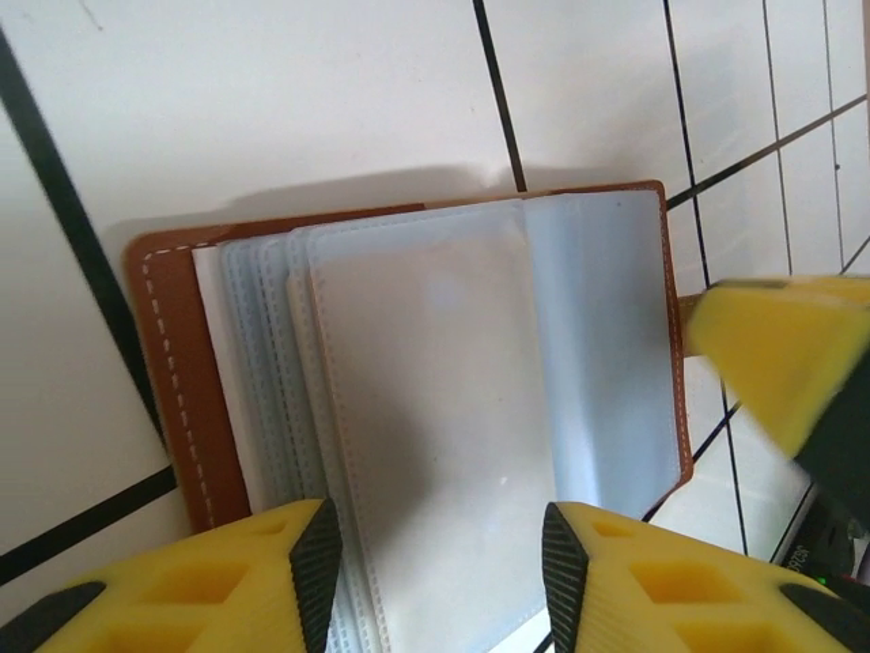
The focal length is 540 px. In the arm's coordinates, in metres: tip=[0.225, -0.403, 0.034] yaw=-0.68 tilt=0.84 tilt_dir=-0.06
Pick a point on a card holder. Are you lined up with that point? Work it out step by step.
Card holder: pixel (435, 382)
Spot straight below the gripper: (403, 510)
Gap right in the image ≈ 0.008 m
Gap up in the image ≈ 0.023 m
Image right, in the arm's axes = (cos(yaw), sin(yaw)) = (cos(-0.68), sin(-0.68)) = (0.778, -0.629)
Image up, in the arm's axes = (-sin(yaw), cos(yaw)) = (0.629, 0.778)
Move = gap right · image right + gap up · image up = 0.008 · (0.778, -0.629) + 0.023 · (0.629, 0.778) = (0.021, 0.013) m
New position = tip + move = (0.225, -0.403) + (0.021, 0.013) = (0.246, -0.390) m
Length of the move = √(0.021² + 0.013²) = 0.025 m
Lined up (within 0.02 m)? 0.025 ≥ 0.02, so no
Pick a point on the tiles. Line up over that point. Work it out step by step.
Tiles: pixel (272, 108)
Spot straight below the gripper: (403, 510)
Gap right in the image ≈ -0.020 m
Gap up in the image ≈ 0.074 m
Image right, in the arm's axes = (cos(yaw), sin(yaw)) = (cos(-0.68), sin(-0.68)) = (0.778, -0.629)
Image up, in the arm's axes = (-sin(yaw), cos(yaw)) = (0.629, 0.778)
Move = gap right · image right + gap up · image up = -0.020 · (0.778, -0.629) + 0.074 · (0.629, 0.778) = (0.031, 0.070) m
New position = tip + move = (0.225, -0.403) + (0.031, 0.070) = (0.256, -0.333) m
Length of the move = √(0.031² + 0.070²) = 0.077 m
Lined up before moving (within 0.02 m)? 0.077 ≥ 0.02, so no
